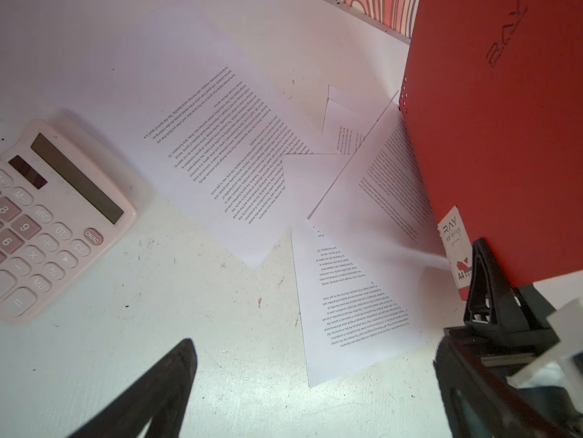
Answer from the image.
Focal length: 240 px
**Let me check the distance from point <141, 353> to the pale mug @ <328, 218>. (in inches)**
I don't see the pale mug anywhere in the frame.

